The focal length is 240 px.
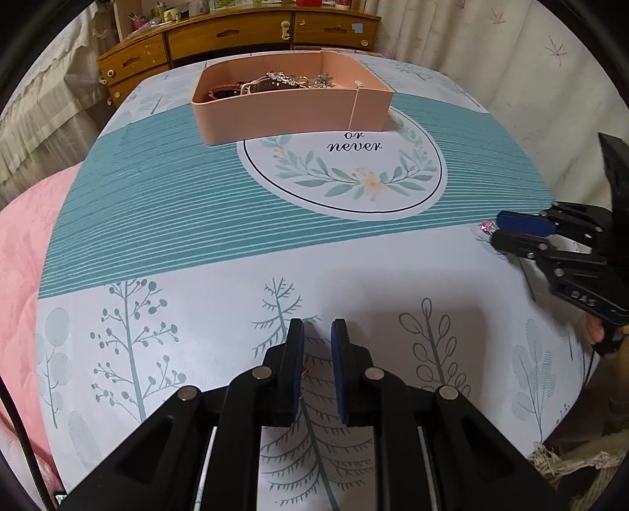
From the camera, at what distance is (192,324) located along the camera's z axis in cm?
12.5

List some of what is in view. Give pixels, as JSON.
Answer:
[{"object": "wooden dresser", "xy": [235, 35]}]

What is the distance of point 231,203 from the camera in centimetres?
16.0

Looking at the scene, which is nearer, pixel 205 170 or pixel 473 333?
pixel 473 333

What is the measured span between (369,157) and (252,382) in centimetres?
19.2

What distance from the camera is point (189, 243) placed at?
14.5 centimetres

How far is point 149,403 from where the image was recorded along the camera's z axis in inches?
4.01

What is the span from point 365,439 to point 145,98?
0.479m

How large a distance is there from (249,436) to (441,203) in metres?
0.204

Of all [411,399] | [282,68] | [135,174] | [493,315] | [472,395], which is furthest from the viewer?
[282,68]

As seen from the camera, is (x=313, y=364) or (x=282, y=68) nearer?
(x=313, y=364)

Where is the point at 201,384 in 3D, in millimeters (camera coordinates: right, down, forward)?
(-62, 65, 112)

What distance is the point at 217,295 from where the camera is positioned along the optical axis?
13.3 cm

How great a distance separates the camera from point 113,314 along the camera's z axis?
0.120 metres

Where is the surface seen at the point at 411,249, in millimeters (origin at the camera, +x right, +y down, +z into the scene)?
(68, -12, 156)

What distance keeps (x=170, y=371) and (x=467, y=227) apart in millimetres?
238

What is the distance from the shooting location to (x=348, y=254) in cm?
15.1

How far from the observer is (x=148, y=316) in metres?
0.123
